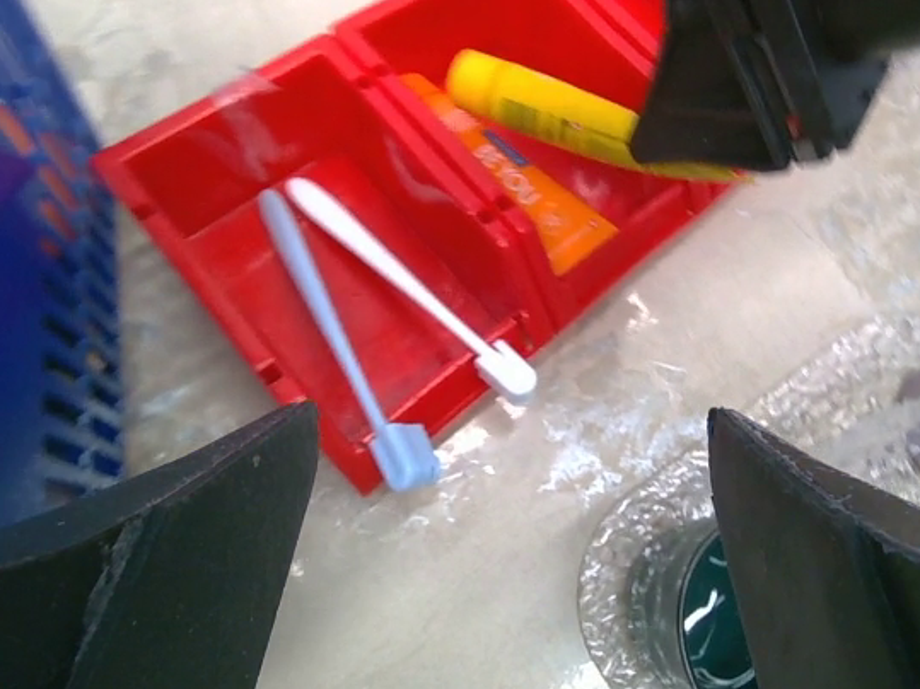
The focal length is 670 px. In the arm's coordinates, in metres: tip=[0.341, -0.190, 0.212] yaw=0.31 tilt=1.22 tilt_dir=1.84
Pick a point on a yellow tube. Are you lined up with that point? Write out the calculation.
Yellow tube: pixel (519, 98)
Where the gripper would land if lowered straight down: (476, 506)
Offset right in the image: about 0.009 m
Offset up in the image: about 0.168 m
Image right, in the arm's axes = (cos(yaw), sin(yaw)) = (cos(0.31), sin(0.31)) = (0.952, 0.305)
Image up, in the arm's axes = (-sin(yaw), cos(yaw)) = (-0.305, 0.952)
Move = offset right * image right + offset up * image up = 0.009 * (0.952, 0.305) + 0.168 * (-0.305, 0.952) = (-0.043, 0.163) m
New position = tip + move = (0.341, -0.190) + (-0.043, 0.163) = (0.298, -0.027) m
Length of the move = sqrt((-0.043)^2 + 0.163^2) = 0.169 m
Lined up (within 0.02 m)? 0.169 >= 0.02, so no
